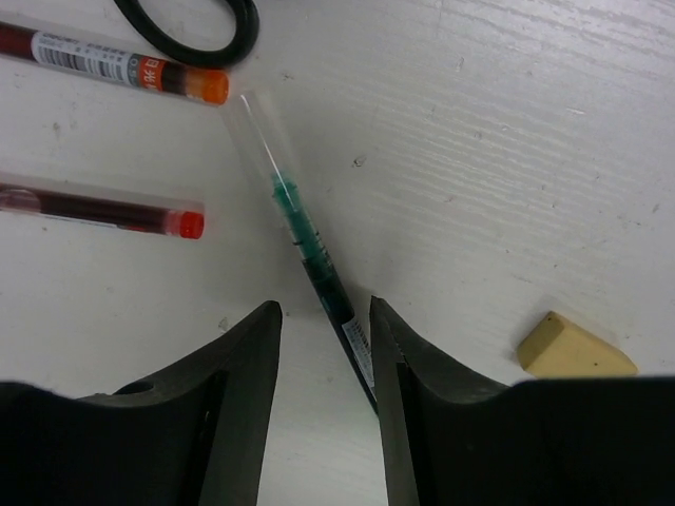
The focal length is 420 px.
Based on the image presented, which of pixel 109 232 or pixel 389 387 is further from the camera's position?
pixel 109 232

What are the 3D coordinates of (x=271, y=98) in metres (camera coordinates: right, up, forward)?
(-0.022, 0.050, 0.131)

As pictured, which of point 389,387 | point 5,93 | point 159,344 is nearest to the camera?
point 389,387

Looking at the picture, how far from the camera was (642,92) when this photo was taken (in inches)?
4.76

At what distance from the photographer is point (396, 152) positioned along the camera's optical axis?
0.134m

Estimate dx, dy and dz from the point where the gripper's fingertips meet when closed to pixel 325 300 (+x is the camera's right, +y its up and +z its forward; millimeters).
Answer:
(0, 3, 1)

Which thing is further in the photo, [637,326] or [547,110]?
[637,326]

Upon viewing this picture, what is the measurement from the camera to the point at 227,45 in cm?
12.6

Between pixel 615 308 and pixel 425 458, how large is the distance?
117 millimetres

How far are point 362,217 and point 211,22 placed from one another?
0.249 feet

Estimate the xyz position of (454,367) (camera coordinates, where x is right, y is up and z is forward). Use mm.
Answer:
(23, -23, 85)

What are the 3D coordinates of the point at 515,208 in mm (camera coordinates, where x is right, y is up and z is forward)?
(58, 16, 137)

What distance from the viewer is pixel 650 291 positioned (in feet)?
0.472

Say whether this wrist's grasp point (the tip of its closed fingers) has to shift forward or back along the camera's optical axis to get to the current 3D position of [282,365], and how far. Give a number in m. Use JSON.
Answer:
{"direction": "forward", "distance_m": 0.022}

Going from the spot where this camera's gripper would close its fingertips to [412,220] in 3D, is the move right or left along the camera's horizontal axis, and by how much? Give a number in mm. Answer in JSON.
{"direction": "right", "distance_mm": 30}

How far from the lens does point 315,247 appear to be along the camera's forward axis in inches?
5.65

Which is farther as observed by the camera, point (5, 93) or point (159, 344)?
point (159, 344)

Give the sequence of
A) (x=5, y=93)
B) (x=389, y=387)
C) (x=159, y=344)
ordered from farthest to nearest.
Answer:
(x=159, y=344), (x=5, y=93), (x=389, y=387)

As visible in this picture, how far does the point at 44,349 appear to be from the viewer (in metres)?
0.180

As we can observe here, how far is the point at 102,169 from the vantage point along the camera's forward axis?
0.146 m

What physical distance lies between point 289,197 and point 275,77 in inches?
1.48

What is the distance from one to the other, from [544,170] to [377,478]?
0.493ft

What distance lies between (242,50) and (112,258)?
9.3cm

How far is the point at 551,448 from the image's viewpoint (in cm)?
3.4

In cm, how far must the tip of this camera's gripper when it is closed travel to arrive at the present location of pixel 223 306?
4.2

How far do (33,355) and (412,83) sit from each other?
0.635 ft

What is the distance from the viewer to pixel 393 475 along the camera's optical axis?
0.110m
